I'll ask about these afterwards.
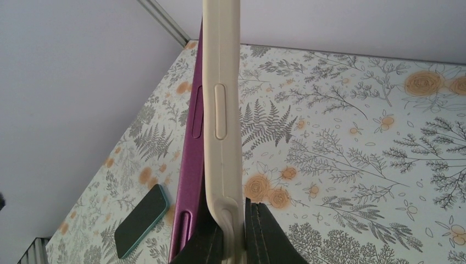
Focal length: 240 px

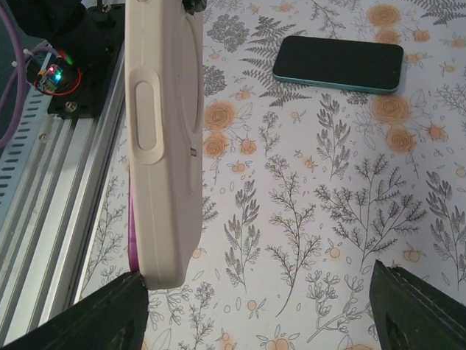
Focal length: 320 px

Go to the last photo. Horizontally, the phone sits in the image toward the right.
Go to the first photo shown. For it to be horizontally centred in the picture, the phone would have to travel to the right.
